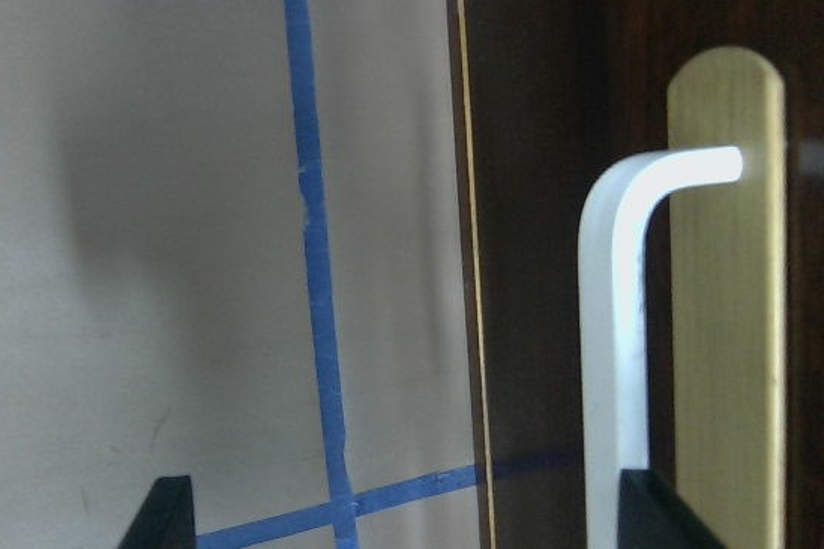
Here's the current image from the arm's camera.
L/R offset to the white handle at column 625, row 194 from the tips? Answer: right: 4.4cm
